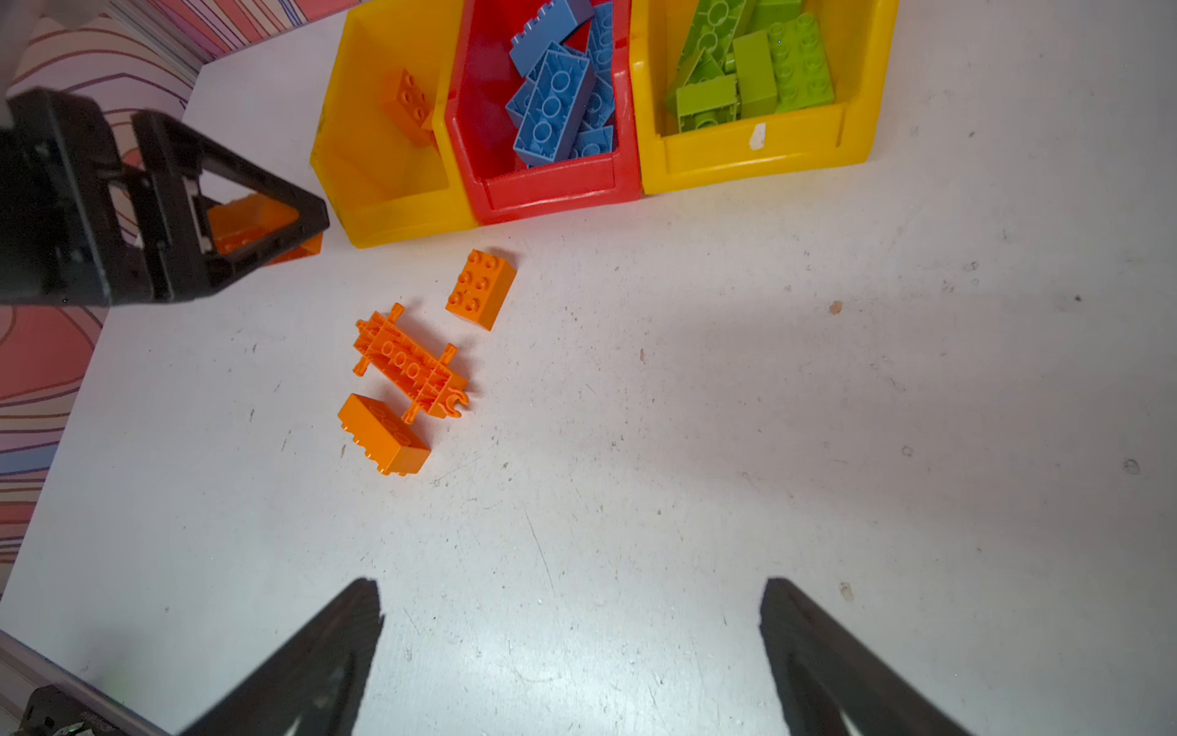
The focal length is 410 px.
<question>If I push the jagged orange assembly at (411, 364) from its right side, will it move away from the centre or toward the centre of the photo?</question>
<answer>away from the centre</answer>
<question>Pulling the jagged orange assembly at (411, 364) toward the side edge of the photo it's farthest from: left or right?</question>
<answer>right</answer>
